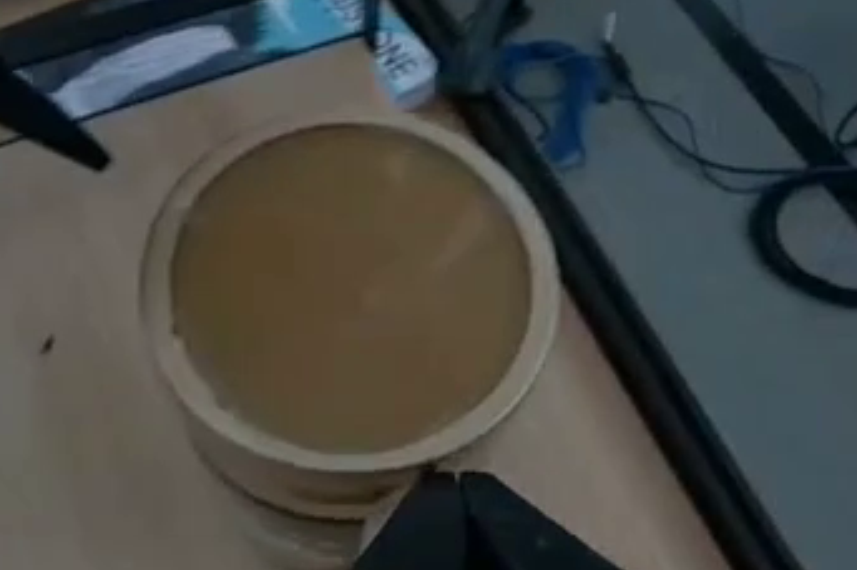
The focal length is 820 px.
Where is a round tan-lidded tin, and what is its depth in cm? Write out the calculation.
Pixel: (350, 277)
Endpoints: (187, 411), (509, 176)
Apparent size = √((509 − 187)² + (411 − 176)²) = 399 px
Actual size ≈ 6.0 cm
Depth = focal length × actual size ÷ apparent size = 820 × 6.0 ÷ 399 = 12.3 cm
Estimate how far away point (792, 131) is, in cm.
148.1
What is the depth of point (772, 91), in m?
1.517
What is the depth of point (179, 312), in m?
0.119
